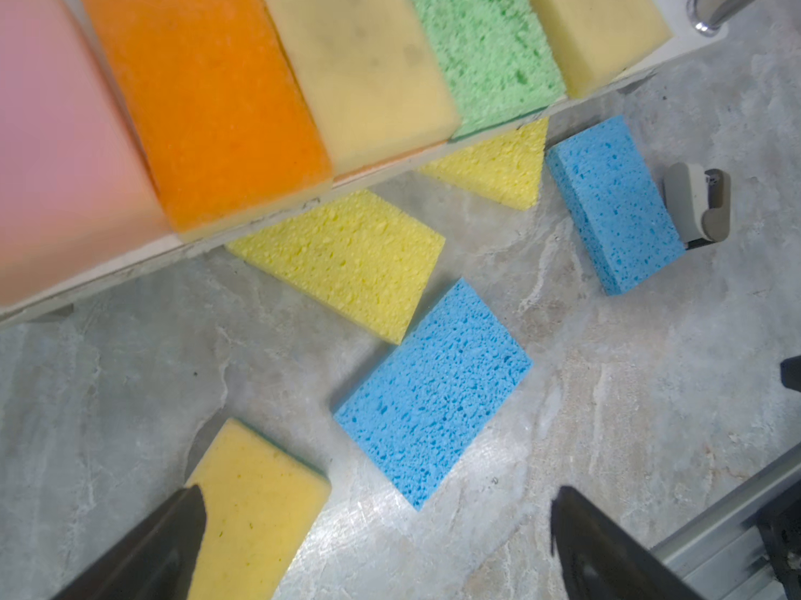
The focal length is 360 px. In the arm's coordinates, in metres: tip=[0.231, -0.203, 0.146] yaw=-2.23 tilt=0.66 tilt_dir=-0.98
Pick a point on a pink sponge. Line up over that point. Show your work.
Pink sponge: pixel (5, 159)
Going straight down, the gripper lands at: (325, 418)
Error right in the image ≈ -0.119 m
Error up in the image ≈ 0.098 m
Image right, in the arm's axes = (cos(yaw), sin(yaw)) = (cos(-2.23), sin(-2.23)) = (-0.612, -0.790)
Image up, in the arm's axes = (-sin(yaw), cos(yaw)) = (0.790, -0.612)
Move = error right × image right + error up × image up = -0.119 × (-0.612, -0.790) + 0.098 × (0.790, -0.612) = (0.150, 0.034) m
Goal = tip + move = (0.231, -0.203) + (0.150, 0.034) = (0.381, -0.169) m
Distance to move = √(0.150² + 0.034²) = 0.154 m
Lined up to begin with (within 0.02 m)? 0.154 ≥ 0.02, so no
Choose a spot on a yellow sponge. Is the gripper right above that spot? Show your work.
Yellow sponge: pixel (354, 253)
Going straight down, the gripper lands at: (325, 418)
Error right in the image ≈ 0.014 m
Error up in the image ≈ 0.095 m
Image right, in the arm's axes = (cos(yaw), sin(yaw)) = (cos(-2.23), sin(-2.23)) = (-0.612, -0.790)
Image up, in the arm's axes = (-sin(yaw), cos(yaw)) = (0.790, -0.612)
Move = error right × image right + error up × image up = 0.014 × (-0.612, -0.790) + 0.095 × (0.790, -0.612) = (0.066, -0.069) m
Goal = tip + move = (0.231, -0.203) + (0.066, -0.069) = (0.297, -0.272) m
Distance to move = √(0.066² + (-0.069)²) = 0.095 m
Lined up (within 0.02 m)? 0.095 ≥ 0.02, so no
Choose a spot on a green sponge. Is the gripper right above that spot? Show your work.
Green sponge: pixel (483, 29)
Going straight down, the gripper lands at: (325, 418)
Error right in the image ≈ 0.068 m
Error up in the image ≈ 0.190 m
Image right, in the arm's axes = (cos(yaw), sin(yaw)) = (cos(-2.23), sin(-2.23)) = (-0.612, -0.790)
Image up, in the arm's axes = (-sin(yaw), cos(yaw)) = (0.790, -0.612)
Move = error right × image right + error up × image up = 0.068 × (-0.612, -0.790) + 0.190 × (0.790, -0.612) = (0.108, -0.170) m
Goal = tip + move = (0.231, -0.203) + (0.108, -0.170) = (0.339, -0.373) m
Distance to move = √(0.108² + (-0.170)²) = 0.201 m
Lined up (within 0.02 m)? 0.201 ≥ 0.02, so no
